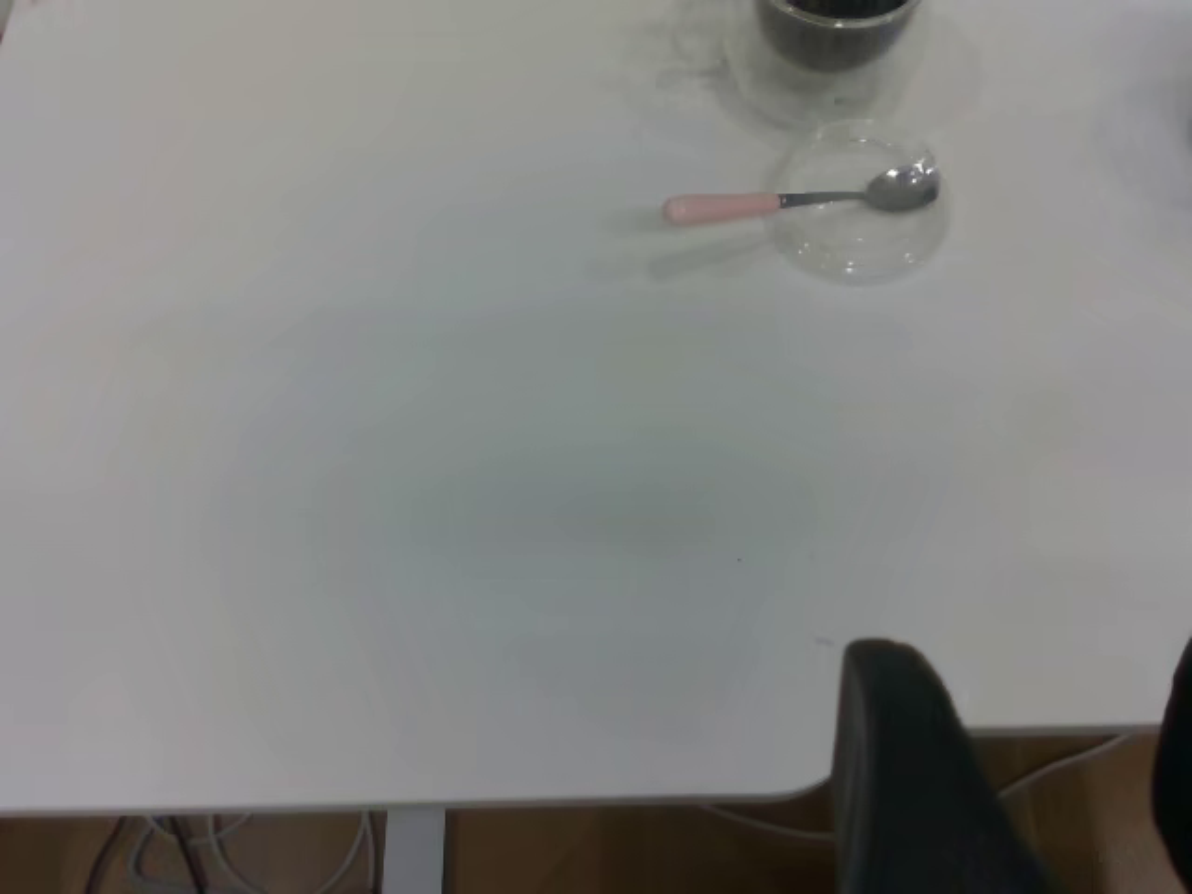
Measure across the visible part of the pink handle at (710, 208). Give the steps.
True size ~ 5.7 cm
Edges: (663, 211), (779, 205)
Size in pixels = sqrt((779 - 663)**2 + (211 - 205)**2) = 116 px
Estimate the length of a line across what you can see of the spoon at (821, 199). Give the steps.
True size ~ 13.5 cm
Edges: (668, 221), (939, 183)
Size in pixels = sqrt((939 - 668)**2 + (221 - 183)**2) = 274 px
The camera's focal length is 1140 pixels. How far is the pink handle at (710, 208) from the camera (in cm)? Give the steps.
Distance from the camera = focal length * true size / size in pixels = 1140 * 5.7 / 116 = 56.0 cm
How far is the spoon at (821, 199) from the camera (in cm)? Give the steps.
Distance from the camera = focal length * true size / size in pixels = 1140 * 13.5 / 274 = 56.2 cm
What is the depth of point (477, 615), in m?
0.478
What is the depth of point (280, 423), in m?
0.516
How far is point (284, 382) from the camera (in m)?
0.525
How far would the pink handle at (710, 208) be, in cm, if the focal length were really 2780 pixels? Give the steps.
Distance from the camera = focal length * true size / size in pixels = 2780 * 5.7 / 116 = 136.6 cm
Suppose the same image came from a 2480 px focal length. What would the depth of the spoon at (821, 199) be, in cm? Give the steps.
Distance from the camera = focal length * true size / size in pixels = 2480 * 13.5 / 274 = 122.2 cm
